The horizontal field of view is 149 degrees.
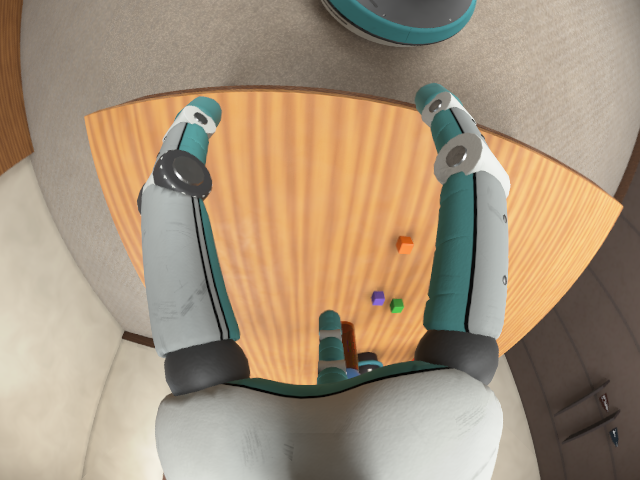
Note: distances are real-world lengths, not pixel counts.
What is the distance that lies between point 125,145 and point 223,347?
0.480 m

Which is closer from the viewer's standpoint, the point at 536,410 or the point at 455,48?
the point at 455,48

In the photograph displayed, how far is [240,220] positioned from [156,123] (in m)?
0.236

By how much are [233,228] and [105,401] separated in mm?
3108

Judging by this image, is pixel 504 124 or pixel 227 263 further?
pixel 504 124

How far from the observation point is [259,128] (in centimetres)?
33.6

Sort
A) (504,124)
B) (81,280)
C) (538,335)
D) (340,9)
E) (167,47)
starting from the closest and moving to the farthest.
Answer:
(340,9) → (167,47) → (504,124) → (81,280) → (538,335)

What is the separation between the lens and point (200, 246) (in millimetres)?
50

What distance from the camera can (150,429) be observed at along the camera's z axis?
1.545 metres

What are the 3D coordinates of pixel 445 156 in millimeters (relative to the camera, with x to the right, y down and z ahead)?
(36, -24, 61)

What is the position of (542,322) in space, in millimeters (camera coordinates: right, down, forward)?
(2761, 1024, 2046)

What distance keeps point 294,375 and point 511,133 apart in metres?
1.641

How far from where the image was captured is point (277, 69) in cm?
84.6

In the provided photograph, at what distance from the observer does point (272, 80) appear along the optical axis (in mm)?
876

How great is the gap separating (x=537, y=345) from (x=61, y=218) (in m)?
5.195

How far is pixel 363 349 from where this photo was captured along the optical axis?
30.73 inches

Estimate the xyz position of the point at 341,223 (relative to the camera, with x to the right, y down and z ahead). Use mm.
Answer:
(39, -30, 449)

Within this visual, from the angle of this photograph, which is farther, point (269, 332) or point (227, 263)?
point (269, 332)

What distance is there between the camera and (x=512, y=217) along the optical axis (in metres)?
0.440

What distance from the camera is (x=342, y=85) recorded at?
898 mm

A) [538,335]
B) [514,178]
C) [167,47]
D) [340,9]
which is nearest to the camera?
[514,178]

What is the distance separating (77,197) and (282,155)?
187.2 centimetres

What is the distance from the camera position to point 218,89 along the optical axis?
34.5 centimetres
